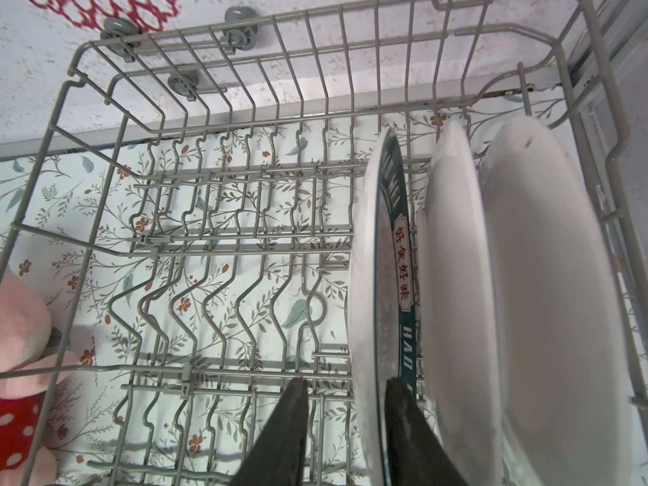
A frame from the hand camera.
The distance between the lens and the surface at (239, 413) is 25.2 cm.
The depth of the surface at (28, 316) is 27.5 cm.
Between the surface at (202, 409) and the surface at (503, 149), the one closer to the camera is the surface at (503, 149).
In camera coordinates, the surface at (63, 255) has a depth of 34.4 cm.
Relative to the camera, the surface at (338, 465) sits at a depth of 22.5 cm.
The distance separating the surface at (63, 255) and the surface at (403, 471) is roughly 42.0 cm.
